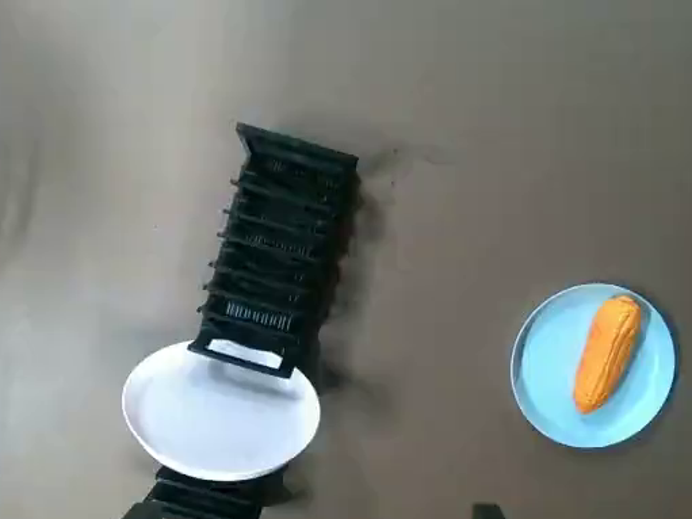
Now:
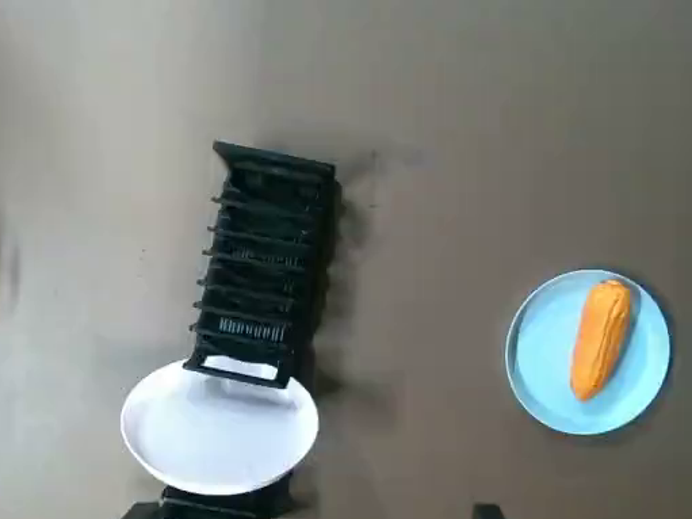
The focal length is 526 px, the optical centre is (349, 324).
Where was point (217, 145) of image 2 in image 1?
[240, 127]
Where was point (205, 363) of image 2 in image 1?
[209, 346]
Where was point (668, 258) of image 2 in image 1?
[682, 278]
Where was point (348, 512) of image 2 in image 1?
[341, 507]
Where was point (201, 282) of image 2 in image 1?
[211, 264]
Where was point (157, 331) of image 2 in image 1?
[163, 310]
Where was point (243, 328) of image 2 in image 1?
[250, 314]
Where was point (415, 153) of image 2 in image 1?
[437, 152]
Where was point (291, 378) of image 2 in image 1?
[295, 369]
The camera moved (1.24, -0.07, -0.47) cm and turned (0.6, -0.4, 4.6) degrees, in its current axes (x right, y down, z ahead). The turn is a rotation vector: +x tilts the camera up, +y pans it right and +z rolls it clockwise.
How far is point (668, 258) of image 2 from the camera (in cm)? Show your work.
Same point in image 1: (682, 278)
Lens distortion: small
Without the rotation = (682, 278) rotated by (-0.6, 0.4, -4.6) degrees = (682, 257)
Shift in x = 682 − 668 = 14 px
Pixels from centre = 682 − 349 = 333 px
Depth = (focal length × move right − pixels from centre × move ahead) ÷ shift = (526 × 1.24 − 333 × (-0.47)) ÷ 14 = (652.24 − (-156.51)) ÷ 14 = 808.75 ÷ 14 = 57.8 cm
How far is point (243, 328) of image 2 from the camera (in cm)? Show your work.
Same point in image 1: (250, 314)
Lens distortion: small
Without the rotation = (250, 314) rotated by (-0.6, 0.4, -4.6) degrees = (254, 327)
Shift in x = 254 − 243 = 11 px
Pixels from centre = 254 − 349 = -95 px
Depth = (focal length × move right − pixels from centre × move ahead) ÷ shift = (526 × 1.24 − (-95) × (-0.47)) ÷ 11 = (652.24 − 44.65) ÷ 11 = 607.59 ÷ 11 = 55.2 cm
